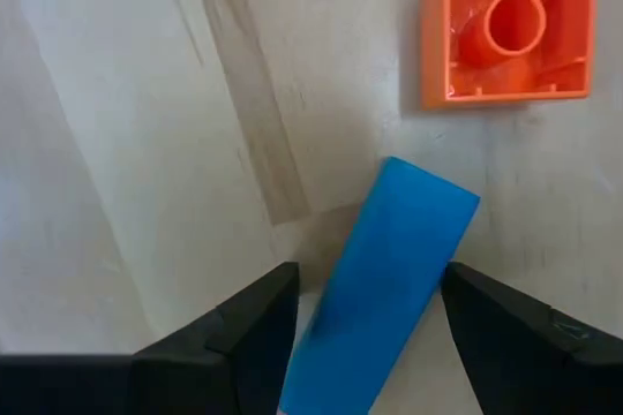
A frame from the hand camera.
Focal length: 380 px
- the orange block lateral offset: Right: 3 cm.
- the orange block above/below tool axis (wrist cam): Up: 6 cm.
